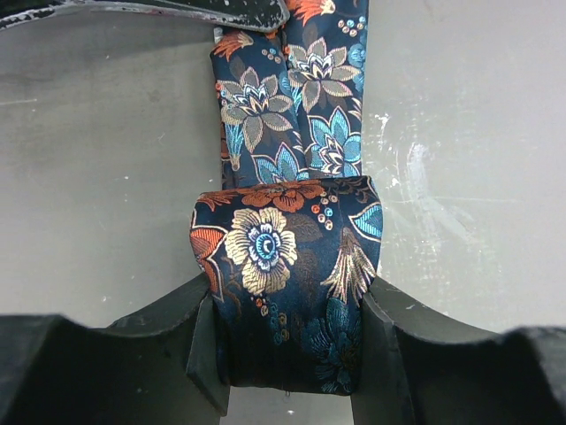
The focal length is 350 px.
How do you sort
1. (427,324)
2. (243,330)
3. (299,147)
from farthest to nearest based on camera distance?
(299,147)
(243,330)
(427,324)

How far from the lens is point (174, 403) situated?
0.068m

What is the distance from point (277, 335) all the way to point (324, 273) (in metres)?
0.022

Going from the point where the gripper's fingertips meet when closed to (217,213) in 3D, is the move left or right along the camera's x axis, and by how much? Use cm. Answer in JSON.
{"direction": "left", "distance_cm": 2.1}

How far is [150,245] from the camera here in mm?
153

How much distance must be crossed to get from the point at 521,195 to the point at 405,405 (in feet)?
0.429

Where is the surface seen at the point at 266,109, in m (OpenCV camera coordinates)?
(-0.009, -0.044, 0.147)

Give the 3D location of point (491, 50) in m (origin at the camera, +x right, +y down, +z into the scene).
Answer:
(0.095, -0.075, 0.159)

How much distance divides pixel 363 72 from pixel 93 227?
13.9 centimetres

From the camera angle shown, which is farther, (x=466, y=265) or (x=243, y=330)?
(x=466, y=265)

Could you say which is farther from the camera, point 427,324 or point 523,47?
point 523,47

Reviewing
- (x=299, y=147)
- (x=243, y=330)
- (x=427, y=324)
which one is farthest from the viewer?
(x=299, y=147)

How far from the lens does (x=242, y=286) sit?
9.8 cm

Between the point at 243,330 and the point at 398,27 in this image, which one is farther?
the point at 398,27

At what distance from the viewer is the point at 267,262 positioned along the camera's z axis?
0.322 ft

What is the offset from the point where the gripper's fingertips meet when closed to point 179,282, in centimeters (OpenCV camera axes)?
(-4.8, 1.1, 0.3)

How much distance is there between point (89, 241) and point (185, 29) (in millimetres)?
106

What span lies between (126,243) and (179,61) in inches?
3.38

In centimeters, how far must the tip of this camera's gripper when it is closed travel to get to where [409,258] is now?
5.4

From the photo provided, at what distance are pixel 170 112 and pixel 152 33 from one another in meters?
0.039

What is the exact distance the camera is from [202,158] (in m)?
0.155

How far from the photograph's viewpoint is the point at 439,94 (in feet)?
0.517

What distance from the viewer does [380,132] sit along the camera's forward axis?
0.513ft

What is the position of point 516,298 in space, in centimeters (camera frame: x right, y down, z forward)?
(10.2, 3.8, 15.2)

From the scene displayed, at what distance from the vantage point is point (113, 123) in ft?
0.511

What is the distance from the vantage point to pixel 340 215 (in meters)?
0.101

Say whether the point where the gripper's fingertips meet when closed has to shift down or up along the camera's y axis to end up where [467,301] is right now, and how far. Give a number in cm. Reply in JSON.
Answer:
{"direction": "down", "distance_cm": 2.0}
